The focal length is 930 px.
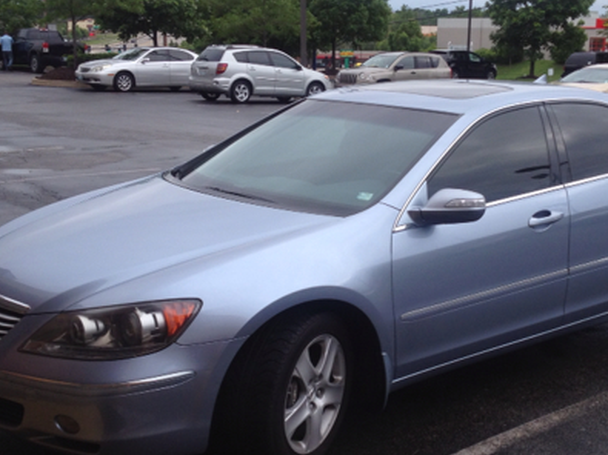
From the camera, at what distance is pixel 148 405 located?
3339 mm

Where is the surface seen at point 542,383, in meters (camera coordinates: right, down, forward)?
(1.30, 0.85, 4.99)

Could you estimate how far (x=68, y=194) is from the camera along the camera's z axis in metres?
10.6

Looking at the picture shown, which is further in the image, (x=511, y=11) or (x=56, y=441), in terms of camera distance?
(x=511, y=11)

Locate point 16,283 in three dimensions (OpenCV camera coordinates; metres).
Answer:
(-1.10, 0.22, 3.65)

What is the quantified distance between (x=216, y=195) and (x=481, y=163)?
1.29 metres

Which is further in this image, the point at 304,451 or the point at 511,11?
the point at 511,11

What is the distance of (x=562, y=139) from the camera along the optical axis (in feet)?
16.1

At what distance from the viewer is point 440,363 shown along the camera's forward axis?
4.26 m

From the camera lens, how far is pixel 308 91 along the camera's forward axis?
2864 centimetres

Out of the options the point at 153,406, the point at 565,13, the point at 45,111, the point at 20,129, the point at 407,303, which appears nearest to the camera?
the point at 153,406

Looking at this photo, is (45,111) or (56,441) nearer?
(56,441)

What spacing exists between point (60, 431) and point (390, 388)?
4.65ft

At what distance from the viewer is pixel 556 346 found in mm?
5615

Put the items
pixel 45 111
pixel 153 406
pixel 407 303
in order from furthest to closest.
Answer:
pixel 45 111
pixel 407 303
pixel 153 406

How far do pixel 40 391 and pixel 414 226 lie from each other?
5.55 ft

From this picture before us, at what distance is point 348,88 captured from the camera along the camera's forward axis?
17.9ft

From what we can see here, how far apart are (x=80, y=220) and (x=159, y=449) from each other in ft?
4.18

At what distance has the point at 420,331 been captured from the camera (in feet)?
13.4

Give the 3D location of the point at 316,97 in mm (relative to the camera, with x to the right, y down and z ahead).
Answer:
(73, -746, 5382)

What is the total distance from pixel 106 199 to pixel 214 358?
1.52 metres

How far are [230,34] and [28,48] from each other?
9346 mm

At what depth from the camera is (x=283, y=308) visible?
356 centimetres
